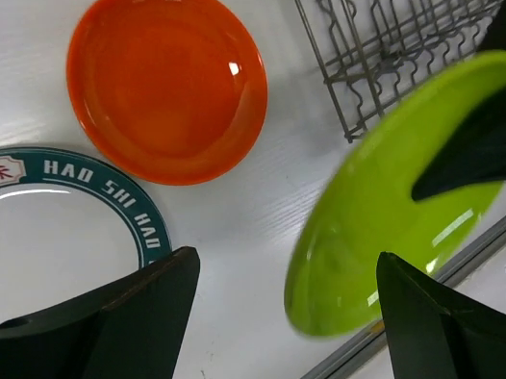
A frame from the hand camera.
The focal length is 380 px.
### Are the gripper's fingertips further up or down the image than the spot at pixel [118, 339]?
up

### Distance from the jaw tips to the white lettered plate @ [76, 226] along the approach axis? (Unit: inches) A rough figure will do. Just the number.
4

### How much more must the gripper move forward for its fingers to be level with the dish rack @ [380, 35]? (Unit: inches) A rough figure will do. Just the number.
13

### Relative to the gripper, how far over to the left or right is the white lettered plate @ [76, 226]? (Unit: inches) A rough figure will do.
left: 7

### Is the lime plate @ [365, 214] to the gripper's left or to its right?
right

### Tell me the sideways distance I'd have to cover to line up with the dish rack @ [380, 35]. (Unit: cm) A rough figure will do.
right: 9

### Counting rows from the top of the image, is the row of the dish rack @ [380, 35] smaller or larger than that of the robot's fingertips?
smaller

